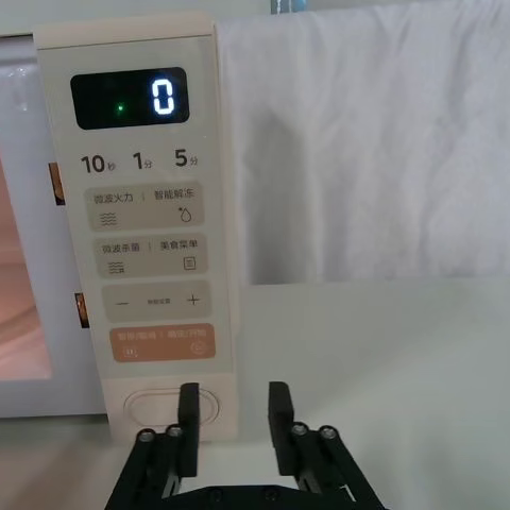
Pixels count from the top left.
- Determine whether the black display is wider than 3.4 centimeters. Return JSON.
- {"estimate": false}
